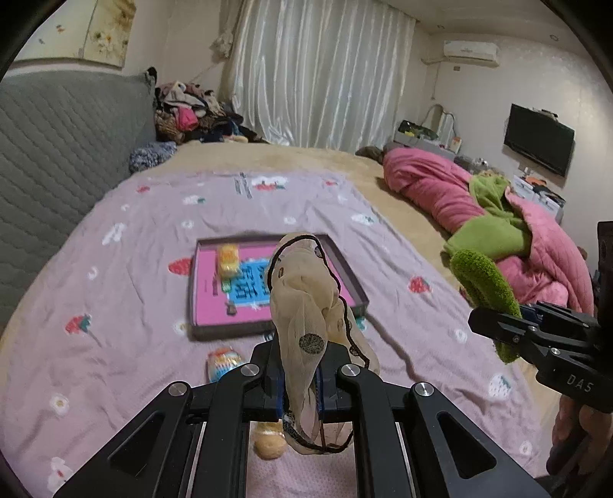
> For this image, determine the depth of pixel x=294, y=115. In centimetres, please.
223.0cm
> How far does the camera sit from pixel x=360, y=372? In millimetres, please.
77mm
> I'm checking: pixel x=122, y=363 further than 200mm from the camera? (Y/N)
Y
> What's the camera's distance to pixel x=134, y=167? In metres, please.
0.913m
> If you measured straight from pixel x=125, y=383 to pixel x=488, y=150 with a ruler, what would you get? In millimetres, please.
3167mm
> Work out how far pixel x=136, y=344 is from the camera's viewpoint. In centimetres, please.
28.3cm
